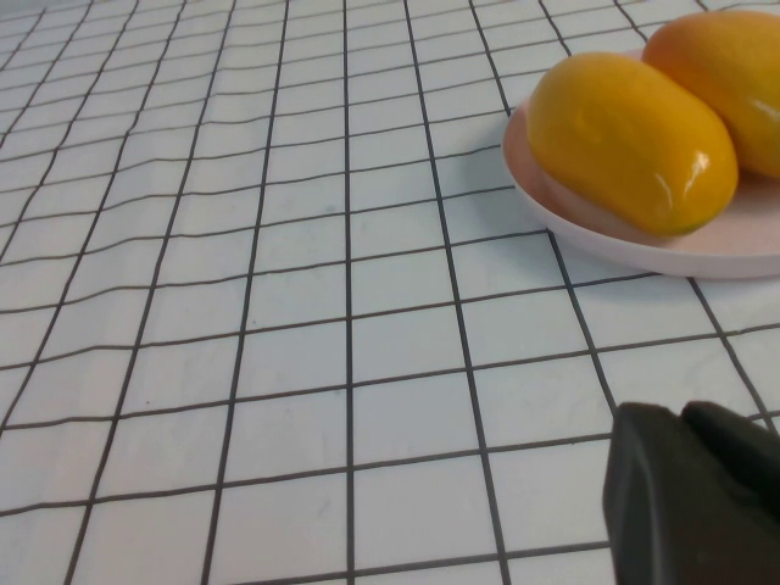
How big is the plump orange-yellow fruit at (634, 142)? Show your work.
Physical size ≈ 10.1 cm
Opposite edges: (539, 83), (729, 202)
Apparent size = √((729 - 539)² + (202 - 83)²) = 224 px
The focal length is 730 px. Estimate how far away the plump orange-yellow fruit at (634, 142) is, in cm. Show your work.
Distance from the camera = focal length · physical size / apparent size = 730 · 10.1 / 224 = 32.9 cm
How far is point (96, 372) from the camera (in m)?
0.319
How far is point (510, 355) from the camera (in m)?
0.289
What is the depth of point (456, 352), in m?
0.294
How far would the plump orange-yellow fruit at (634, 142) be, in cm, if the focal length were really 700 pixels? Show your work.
Distance from the camera = focal length · physical size / apparent size = 700 · 10.1 / 224 = 31.6 cm
